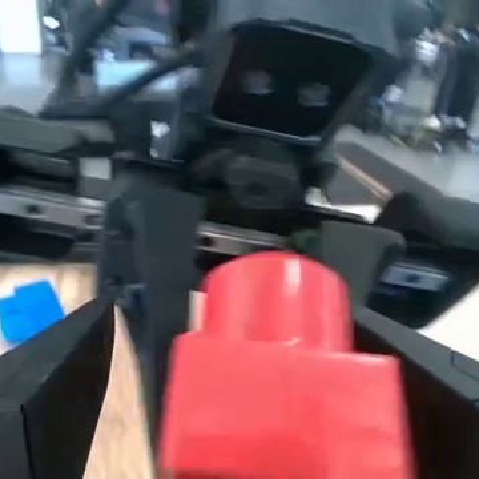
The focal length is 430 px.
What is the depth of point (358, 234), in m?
0.14
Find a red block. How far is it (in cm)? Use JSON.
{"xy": [285, 406], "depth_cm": 6.1}
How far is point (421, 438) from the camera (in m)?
0.07
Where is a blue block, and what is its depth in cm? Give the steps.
Location: (31, 312)
Edges: (0, 324), (56, 296)
Size in pixels = sqrt((56 - 0)**2 + (324 - 296)**2) = 63 px
Physical size ~ 5.9 cm
Depth = focal length * physical size / size in pixels = 430 * 5.9 / 63 = 40.3 cm
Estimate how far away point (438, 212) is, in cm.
14.6
